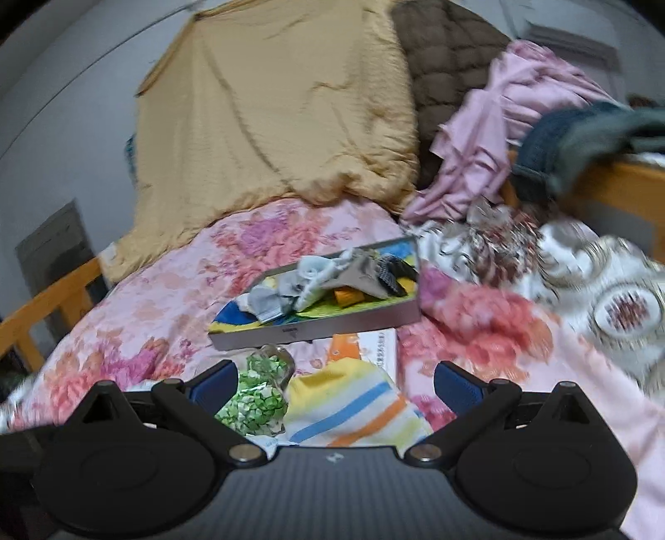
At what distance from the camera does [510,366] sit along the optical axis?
0.264 metres

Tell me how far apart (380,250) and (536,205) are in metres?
0.327

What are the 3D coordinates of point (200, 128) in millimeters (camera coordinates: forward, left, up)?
(962, 509, 601)

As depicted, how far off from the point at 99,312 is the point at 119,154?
1176 mm

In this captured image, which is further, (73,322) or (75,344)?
(73,322)

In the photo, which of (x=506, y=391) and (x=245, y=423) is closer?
(x=506, y=391)

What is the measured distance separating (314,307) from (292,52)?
3.559 ft

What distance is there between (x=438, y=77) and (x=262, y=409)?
0.860 m

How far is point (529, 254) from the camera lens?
312 mm

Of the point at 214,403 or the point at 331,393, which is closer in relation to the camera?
the point at 214,403

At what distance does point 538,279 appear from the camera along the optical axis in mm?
294

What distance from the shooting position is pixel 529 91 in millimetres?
440

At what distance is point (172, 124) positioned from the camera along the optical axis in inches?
42.08

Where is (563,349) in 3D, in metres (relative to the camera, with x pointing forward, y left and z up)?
(0.224, -0.209, -0.056)

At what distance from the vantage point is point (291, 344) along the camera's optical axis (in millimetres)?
456

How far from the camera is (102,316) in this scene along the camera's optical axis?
52.7 centimetres

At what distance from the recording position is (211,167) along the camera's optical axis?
964 mm
